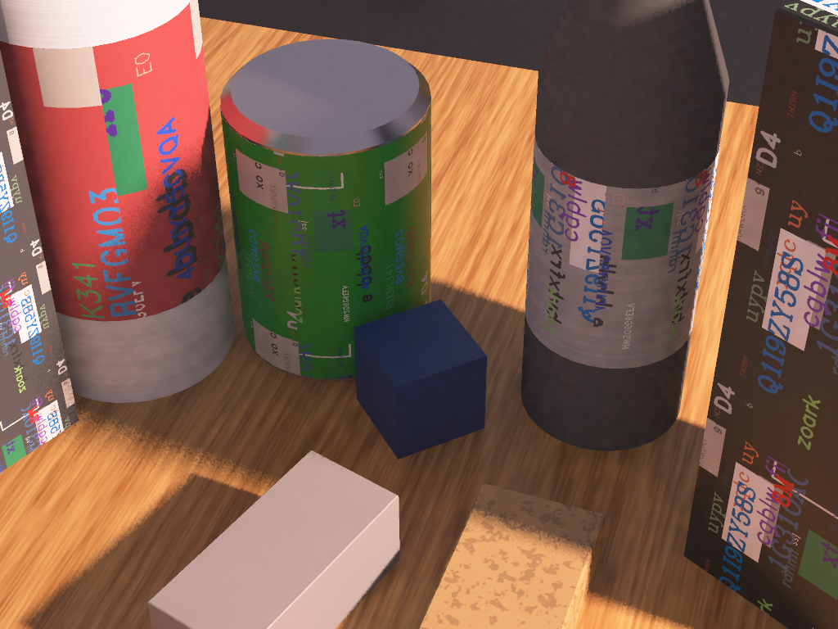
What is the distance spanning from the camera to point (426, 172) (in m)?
0.52

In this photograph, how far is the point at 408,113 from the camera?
0.50 metres

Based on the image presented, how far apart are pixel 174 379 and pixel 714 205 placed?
252 mm

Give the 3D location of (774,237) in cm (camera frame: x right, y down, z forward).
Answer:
(9.6, -2.1, 39.4)

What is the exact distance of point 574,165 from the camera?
457mm

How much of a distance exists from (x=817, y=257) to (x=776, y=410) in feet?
0.19

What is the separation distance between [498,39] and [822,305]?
5.566 ft

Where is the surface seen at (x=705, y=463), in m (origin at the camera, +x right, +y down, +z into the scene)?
(0.090, 0.047, 0.458)

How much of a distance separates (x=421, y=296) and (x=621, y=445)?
0.09 metres

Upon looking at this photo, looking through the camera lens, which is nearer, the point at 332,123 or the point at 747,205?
the point at 747,205

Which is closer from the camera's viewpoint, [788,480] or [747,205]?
[747,205]

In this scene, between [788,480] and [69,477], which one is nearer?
[788,480]

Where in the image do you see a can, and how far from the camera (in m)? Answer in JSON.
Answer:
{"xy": [327, 197], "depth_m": 0.497}

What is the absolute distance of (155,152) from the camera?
0.49 metres

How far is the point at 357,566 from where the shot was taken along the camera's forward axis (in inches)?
18.22

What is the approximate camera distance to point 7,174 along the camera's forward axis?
1.522 ft

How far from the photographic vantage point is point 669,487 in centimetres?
51.4

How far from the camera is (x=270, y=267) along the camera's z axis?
0.52 meters
